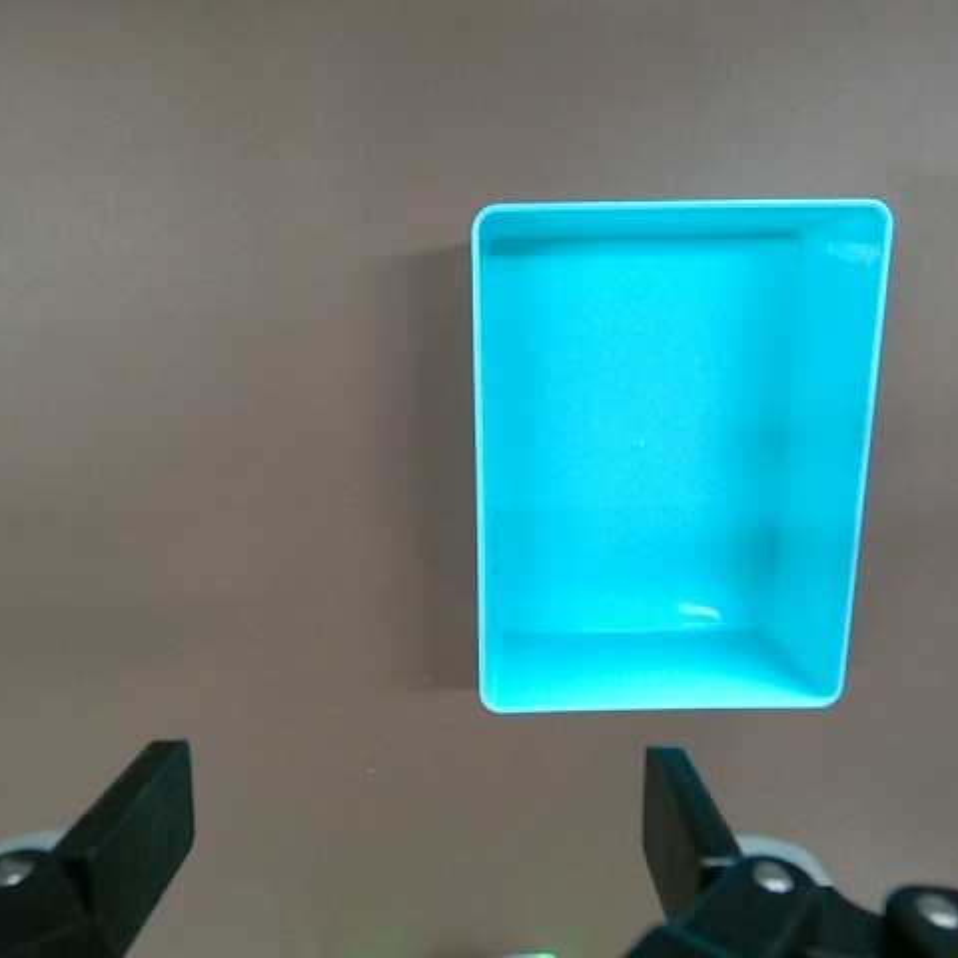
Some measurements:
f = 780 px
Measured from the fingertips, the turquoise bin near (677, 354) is 0.44 metres away.
